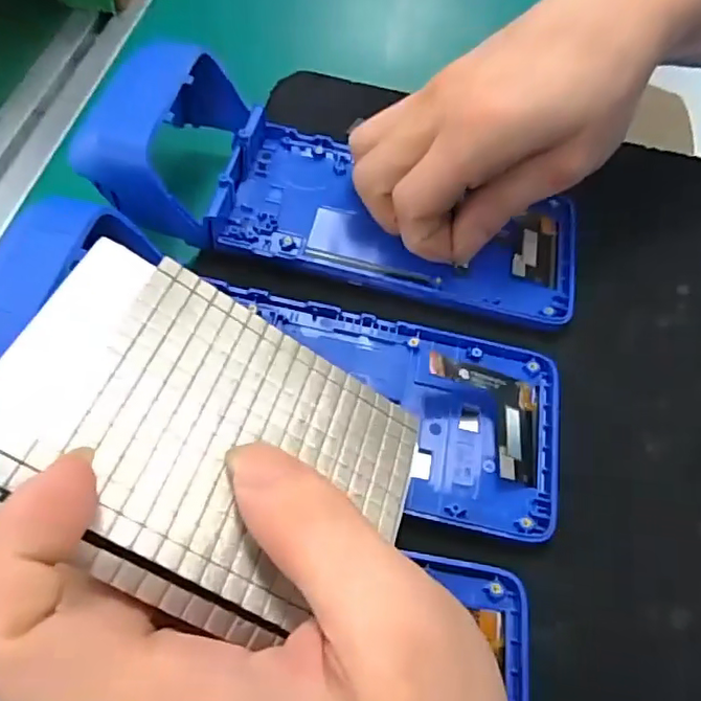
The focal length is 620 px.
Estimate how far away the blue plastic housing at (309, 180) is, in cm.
28.4
